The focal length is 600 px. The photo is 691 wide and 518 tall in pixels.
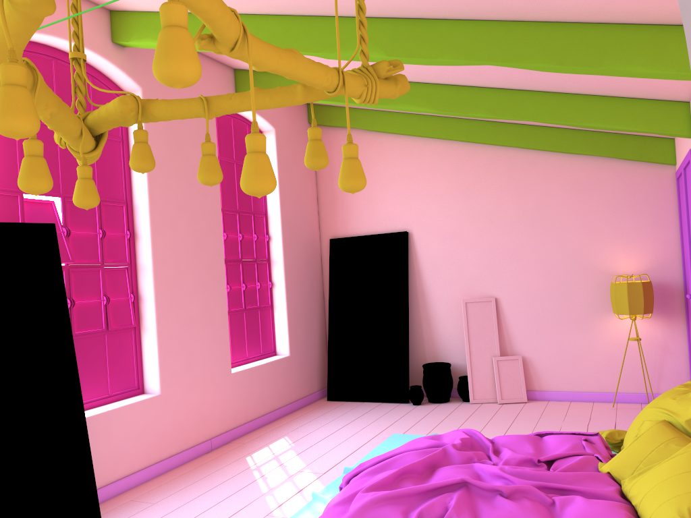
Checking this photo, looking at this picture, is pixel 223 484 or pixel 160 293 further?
pixel 160 293

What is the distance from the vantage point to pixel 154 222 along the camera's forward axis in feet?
18.2

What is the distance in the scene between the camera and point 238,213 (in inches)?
281

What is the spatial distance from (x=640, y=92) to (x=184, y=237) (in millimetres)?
4289

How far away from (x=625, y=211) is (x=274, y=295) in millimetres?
4320

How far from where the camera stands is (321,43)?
4.35 meters

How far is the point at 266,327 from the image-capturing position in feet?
24.7

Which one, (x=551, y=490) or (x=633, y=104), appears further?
(x=633, y=104)

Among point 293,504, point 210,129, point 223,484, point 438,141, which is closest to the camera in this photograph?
point 293,504

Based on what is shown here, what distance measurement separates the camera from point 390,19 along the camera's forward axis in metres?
4.12

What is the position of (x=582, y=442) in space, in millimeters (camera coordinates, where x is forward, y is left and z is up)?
(4236, -1674, -1248)

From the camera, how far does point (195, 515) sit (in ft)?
14.4

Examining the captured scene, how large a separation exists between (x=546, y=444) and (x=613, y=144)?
3.94 metres

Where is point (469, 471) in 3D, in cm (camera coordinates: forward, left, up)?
(379, -78, -130)

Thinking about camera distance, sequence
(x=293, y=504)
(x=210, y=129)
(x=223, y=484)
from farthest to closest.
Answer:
(x=210, y=129) > (x=223, y=484) > (x=293, y=504)

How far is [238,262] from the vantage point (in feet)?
23.2

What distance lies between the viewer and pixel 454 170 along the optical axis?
7697mm

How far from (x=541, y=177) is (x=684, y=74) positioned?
153 inches

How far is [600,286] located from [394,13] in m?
4.43

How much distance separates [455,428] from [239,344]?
2616 mm

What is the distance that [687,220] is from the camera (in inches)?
228

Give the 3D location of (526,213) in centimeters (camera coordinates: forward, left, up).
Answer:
(732, -222, 64)

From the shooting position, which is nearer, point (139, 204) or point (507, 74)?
point (507, 74)
